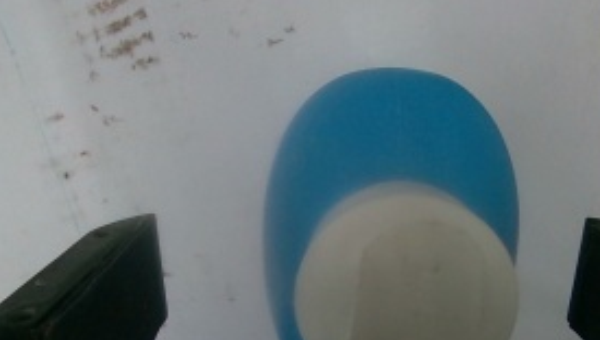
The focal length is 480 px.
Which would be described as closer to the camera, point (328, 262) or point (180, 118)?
point (328, 262)

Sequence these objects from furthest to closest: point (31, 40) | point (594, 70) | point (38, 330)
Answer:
point (31, 40) → point (594, 70) → point (38, 330)

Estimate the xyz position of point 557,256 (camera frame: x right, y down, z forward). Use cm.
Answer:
(13.8, 4.6, 24.6)

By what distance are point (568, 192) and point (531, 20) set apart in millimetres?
89

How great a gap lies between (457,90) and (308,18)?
0.082 meters

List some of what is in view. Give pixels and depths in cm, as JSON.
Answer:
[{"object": "white cap", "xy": [409, 308], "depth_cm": 6.0}]

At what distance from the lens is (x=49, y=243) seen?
27.3cm

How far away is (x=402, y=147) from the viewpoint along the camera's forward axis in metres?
0.081

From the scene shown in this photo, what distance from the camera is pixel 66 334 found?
64 millimetres

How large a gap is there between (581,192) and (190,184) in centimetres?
20.6

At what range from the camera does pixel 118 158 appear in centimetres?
26.2

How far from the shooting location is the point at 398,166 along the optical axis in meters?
0.077

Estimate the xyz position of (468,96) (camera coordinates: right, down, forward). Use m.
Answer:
(0.083, -0.036, 0.235)

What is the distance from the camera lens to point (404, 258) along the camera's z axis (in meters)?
0.059

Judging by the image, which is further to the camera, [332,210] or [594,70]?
[594,70]

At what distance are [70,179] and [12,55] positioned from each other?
0.231 feet

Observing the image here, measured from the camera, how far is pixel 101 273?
75 mm

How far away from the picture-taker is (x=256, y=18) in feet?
0.797
